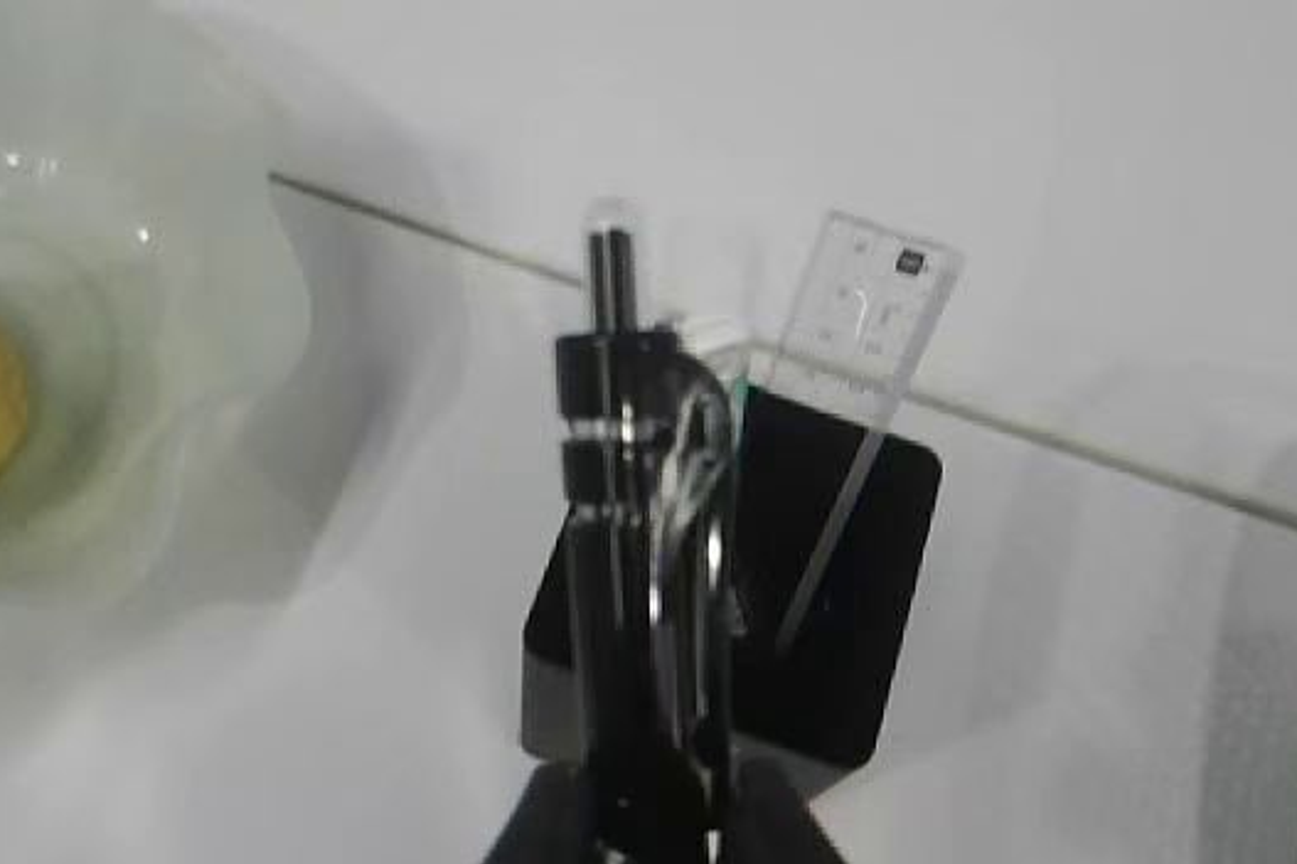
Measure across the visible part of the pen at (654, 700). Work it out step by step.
Real size ≈ 1.4 cm
Opposite edges: (577, 700), (730, 700)
Size in pixels = 730 - 577 = 153 px
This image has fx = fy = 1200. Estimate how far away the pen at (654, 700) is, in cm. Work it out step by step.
Depth = focal length * real size / size in pixels = 1200 * 1.4 / 153 = 11.0 cm
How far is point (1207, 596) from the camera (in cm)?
36.8
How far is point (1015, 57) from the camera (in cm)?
42.7
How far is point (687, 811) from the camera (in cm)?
11.0
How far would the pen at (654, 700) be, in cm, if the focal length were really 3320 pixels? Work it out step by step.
Depth = focal length * real size / size in pixels = 3320 * 1.4 / 153 = 30.4 cm
